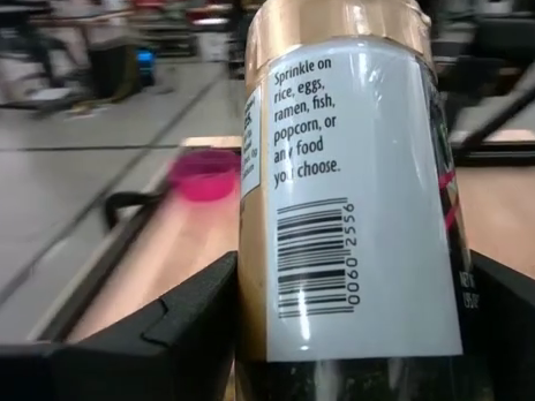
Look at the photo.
| estimated width of the white label at (361, 294) | 38 millimetres |
| physical length of the white label at (361, 294) | 70 millimetres |
